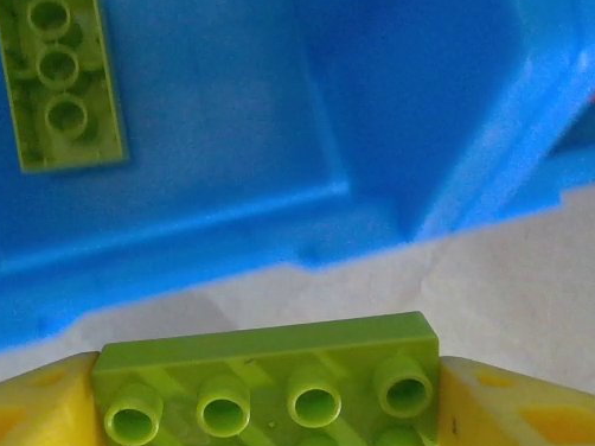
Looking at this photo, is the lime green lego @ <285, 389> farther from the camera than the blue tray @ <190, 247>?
no
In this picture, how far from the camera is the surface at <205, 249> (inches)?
Its depth is about 4.9 inches.
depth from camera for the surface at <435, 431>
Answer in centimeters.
It's 9.2 centimeters away.
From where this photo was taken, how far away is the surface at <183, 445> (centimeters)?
It's 8.7 centimeters away.
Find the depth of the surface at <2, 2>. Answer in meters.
Around 0.144 meters.
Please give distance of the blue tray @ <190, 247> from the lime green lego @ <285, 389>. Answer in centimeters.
Close to 5.2 centimeters.
